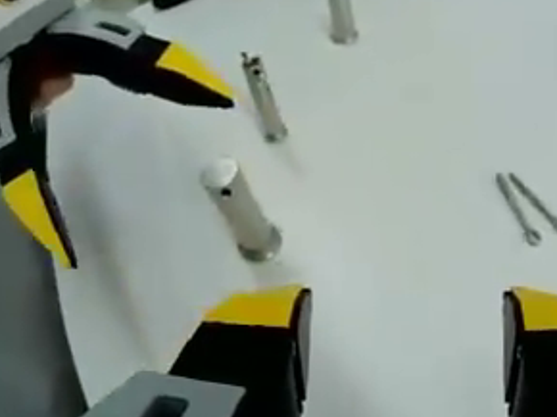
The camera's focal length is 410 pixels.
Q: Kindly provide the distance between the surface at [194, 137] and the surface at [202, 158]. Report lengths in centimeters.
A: I get 2.6 centimeters.
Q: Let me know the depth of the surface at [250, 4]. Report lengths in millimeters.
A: 432 millimeters or so.
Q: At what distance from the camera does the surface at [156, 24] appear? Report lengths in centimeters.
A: That's 47.0 centimeters.
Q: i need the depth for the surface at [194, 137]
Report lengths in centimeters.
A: Its depth is about 31.0 centimeters.
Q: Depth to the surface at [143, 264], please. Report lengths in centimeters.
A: Close to 25.2 centimeters.
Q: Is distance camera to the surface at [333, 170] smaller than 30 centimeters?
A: yes
